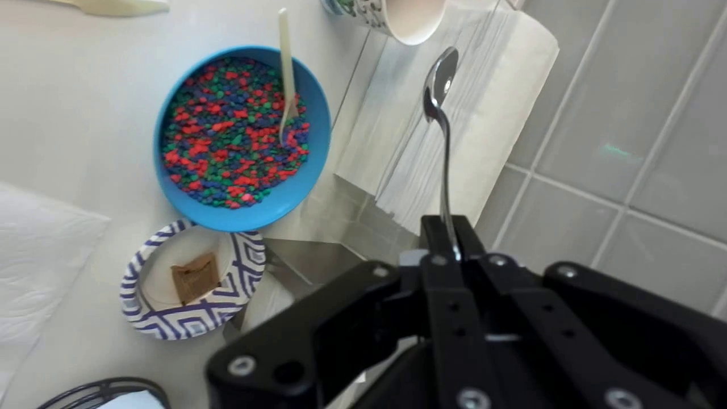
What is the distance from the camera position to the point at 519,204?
49.0cm

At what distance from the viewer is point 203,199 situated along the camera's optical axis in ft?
1.299

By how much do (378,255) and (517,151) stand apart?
23.3cm

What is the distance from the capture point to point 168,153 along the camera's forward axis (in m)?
0.352

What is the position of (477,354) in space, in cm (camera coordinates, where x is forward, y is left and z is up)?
(8.0, -2.1, -2.8)

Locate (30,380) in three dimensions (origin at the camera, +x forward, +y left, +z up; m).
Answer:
(0.392, 0.316, -0.164)

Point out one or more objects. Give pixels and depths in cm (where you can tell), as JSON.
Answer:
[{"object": "bowl", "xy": [243, 217], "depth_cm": 41.9}, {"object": "metal spoon", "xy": [446, 158]}, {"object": "pale utensil", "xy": [288, 68], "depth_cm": 36.9}]

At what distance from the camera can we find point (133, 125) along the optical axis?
36.5 cm

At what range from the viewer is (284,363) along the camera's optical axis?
8.6cm

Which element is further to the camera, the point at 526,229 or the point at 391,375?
the point at 526,229

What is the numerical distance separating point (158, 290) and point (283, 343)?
409 millimetres

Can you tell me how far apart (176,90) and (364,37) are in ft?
0.830

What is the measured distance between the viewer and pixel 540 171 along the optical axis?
479 millimetres

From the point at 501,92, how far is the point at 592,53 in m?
0.139

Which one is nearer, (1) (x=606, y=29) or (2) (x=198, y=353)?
(1) (x=606, y=29)

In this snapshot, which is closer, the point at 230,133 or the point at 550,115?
the point at 230,133

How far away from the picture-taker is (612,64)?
0.443 meters

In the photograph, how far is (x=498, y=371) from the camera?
0.084m
